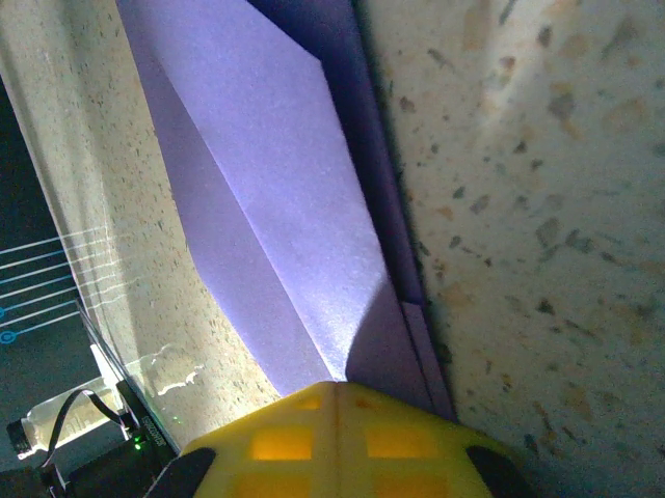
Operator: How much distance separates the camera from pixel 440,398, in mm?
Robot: about 70 mm
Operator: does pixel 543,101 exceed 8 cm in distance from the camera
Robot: no
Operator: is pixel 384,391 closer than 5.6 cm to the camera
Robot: no
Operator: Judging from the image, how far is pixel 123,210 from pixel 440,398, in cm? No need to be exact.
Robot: about 18 cm
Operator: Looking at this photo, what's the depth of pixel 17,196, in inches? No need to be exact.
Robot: about 19 in
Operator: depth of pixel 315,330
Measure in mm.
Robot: about 91 mm
